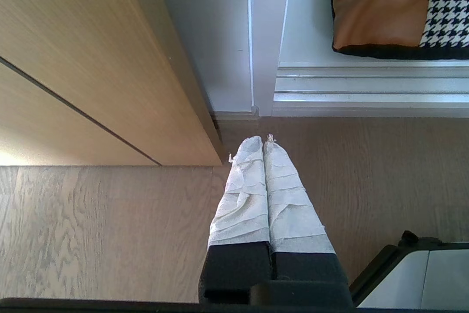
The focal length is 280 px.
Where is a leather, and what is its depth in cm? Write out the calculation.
Pixel: (376, 22)
Opposite edges: (334, 24), (424, 24)
Apparent span = 424 - 334 = 90 px
Real span ≈ 18.2 cm
Distance = focal length * real span / apparent span = 280 * 18.2 / 90 = 56.6 cm
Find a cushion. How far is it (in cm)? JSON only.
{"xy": [411, 29], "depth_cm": 58.5}
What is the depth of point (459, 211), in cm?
66.1
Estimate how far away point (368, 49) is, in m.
0.62
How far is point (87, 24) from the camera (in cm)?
21.5
